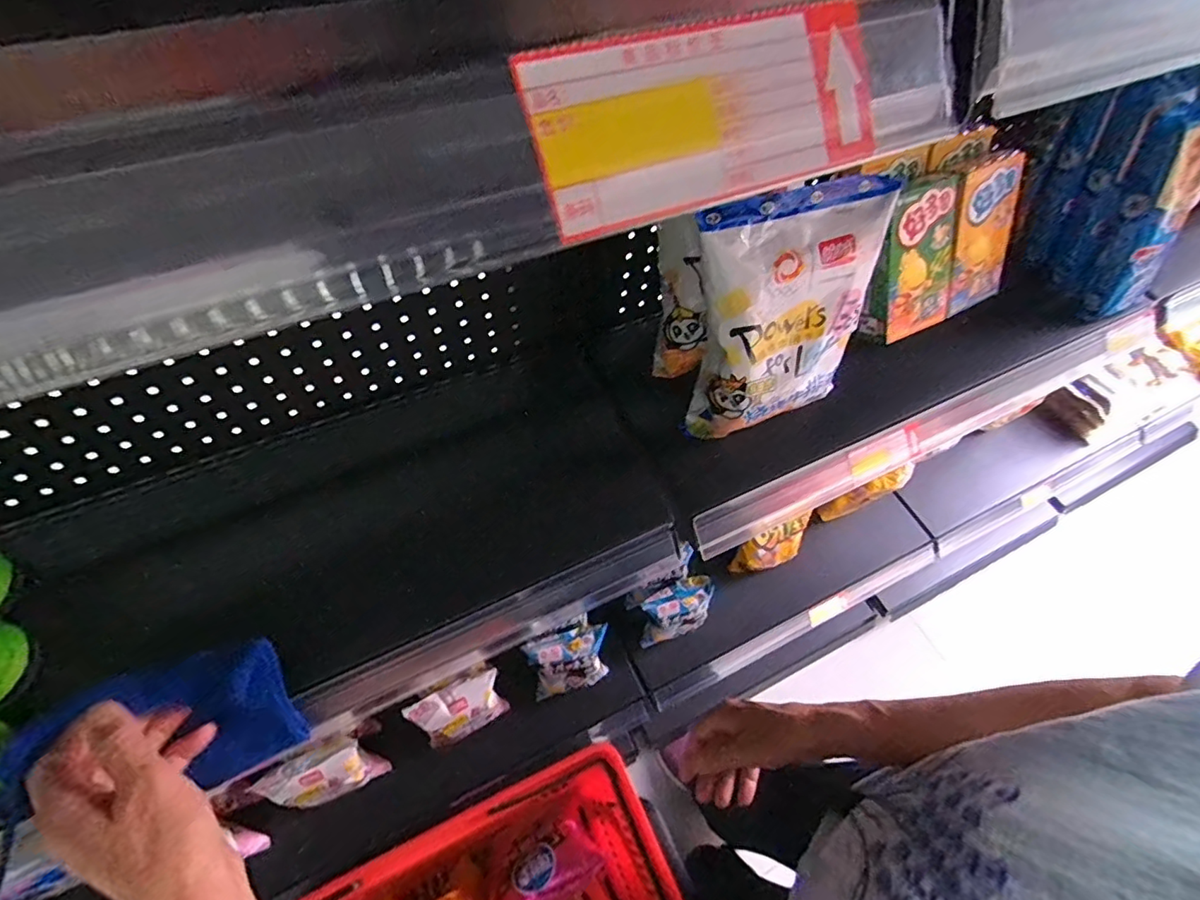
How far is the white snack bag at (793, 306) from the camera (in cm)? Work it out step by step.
Endpoints: (897, 180), (688, 433)
True size: about 29.1 cm
Size in pixels = sqrt((897 - 688)^2 + (433 - 180)^2) = 328 px
Focal length: about 540 px
Distance from the camera = focal length * true size / size in pixels = 540 * 29.1 / 328 = 47.9 cm
